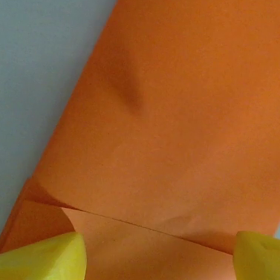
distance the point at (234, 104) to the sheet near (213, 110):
0.4 in
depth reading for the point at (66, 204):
3.7 in
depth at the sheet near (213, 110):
4.0 in
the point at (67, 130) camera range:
3.6 in
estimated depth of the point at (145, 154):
3.9 in
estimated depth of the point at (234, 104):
4.1 in
